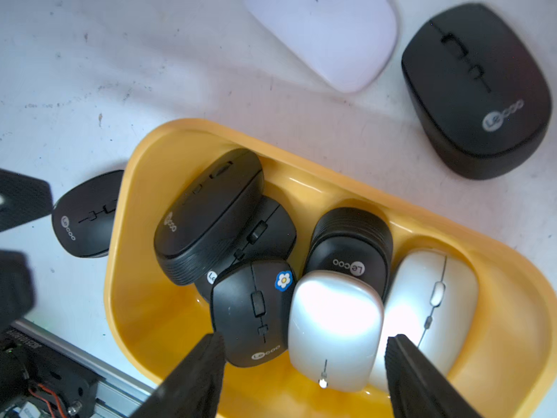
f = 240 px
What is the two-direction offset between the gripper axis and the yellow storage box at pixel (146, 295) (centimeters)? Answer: Aligning the claw with the yellow storage box at pixel (146, 295) in the gripper frame takes 12.5 cm to the left and 4.4 cm down.
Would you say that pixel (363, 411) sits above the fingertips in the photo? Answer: Nope.
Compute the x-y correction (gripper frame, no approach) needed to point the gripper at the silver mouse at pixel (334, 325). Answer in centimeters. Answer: The sideways and vertical offset from the gripper's axis to the silver mouse at pixel (334, 325) is 1.4 cm to the right and 3.9 cm down.
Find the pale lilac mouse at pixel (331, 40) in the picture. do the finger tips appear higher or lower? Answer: In the picture, the finger tips appear lower than the pale lilac mouse at pixel (331, 40).
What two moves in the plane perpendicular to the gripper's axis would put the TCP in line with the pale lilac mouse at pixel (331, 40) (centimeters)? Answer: Aligning the claw with the pale lilac mouse at pixel (331, 40) in gripper coordinates takes 1.3 cm to the right and 11.4 cm up.
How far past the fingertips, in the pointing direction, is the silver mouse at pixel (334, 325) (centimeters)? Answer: 4.2 cm or so.
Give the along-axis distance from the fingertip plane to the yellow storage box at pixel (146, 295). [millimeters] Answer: The yellow storage box at pixel (146, 295) is 71 mm ahead.
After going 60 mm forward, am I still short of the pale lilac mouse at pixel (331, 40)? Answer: Yep
